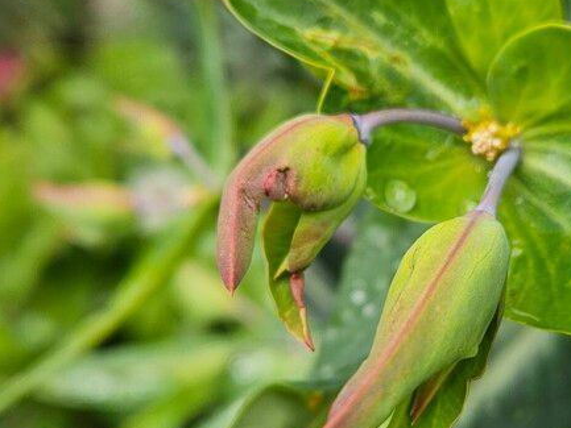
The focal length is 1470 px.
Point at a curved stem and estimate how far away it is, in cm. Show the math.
Location: (405, 119)
Edges: (354, 121), (459, 120)
Size in the image = sqrt((459 - 354)^2 + (121 - 120)^2) = 105 px
Actual size ≈ 1.2 cm
Depth = focal length * actual size / size in the image = 1470 * 1.2 / 105 = 16.8 cm
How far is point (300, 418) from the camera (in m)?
0.194
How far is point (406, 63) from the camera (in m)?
0.186
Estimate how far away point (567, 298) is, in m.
0.174
